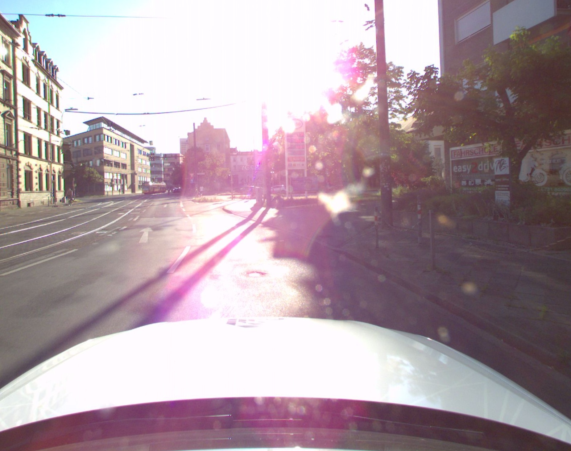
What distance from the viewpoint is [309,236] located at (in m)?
11.3

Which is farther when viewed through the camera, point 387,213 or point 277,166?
point 277,166

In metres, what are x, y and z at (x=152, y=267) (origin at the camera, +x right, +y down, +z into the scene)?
(-2.65, 0.81, 6.81)

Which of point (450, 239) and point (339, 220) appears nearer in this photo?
point (450, 239)

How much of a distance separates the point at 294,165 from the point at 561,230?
23.2 m

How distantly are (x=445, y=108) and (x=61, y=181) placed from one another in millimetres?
46989

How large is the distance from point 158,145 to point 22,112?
15496mm

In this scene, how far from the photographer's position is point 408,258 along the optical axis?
7.14 m

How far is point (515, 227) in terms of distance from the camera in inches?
319

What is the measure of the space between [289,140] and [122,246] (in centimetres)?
2159

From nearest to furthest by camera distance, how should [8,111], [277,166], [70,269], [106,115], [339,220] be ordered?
[70,269] < [339,220] < [106,115] < [8,111] < [277,166]

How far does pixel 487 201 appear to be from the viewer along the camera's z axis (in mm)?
9263

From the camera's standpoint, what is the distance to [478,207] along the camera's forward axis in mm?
9292

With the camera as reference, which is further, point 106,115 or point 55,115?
point 55,115

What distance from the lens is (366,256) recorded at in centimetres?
758

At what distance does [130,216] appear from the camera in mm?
20264

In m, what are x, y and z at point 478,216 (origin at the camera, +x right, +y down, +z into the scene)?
(4.69, -0.27, 9.24)

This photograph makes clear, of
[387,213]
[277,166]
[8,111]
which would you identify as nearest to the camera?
[387,213]

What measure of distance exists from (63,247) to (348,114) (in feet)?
92.2

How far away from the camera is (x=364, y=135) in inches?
1431

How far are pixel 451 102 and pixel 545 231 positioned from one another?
5429 millimetres

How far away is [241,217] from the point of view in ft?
64.4

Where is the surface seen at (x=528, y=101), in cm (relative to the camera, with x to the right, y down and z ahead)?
(643, -332, 980)
